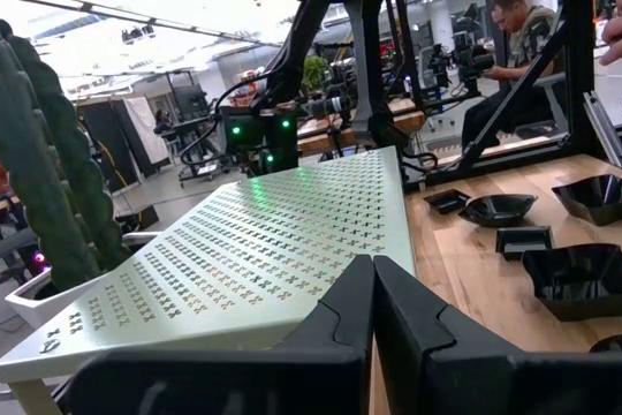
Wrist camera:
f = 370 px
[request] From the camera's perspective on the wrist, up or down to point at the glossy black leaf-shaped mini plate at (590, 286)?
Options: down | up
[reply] down
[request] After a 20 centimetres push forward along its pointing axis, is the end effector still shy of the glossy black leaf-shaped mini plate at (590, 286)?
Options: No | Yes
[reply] Yes
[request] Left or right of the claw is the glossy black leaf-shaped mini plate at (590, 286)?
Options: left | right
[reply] right
